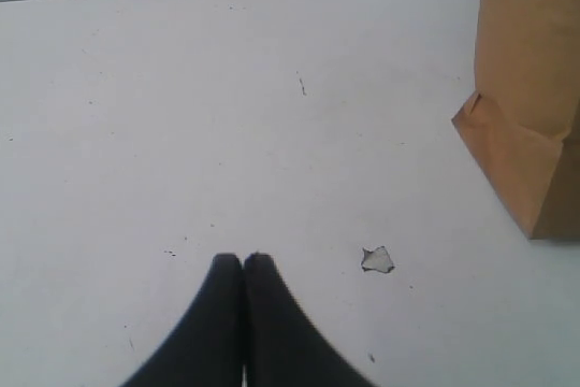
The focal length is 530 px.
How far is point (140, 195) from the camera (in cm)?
40.9
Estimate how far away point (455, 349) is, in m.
0.302
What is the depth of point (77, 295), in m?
0.343
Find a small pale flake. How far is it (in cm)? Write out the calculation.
Position in the image: (378, 259)
Edge pixels: (362, 260), (391, 260)
Span in pixels = 391 - 362 = 29 px
Real span ~ 1.9 cm
Distance from the camera = focal length * real span / span in pixels = 530 * 1.9 / 29 = 34.7 cm
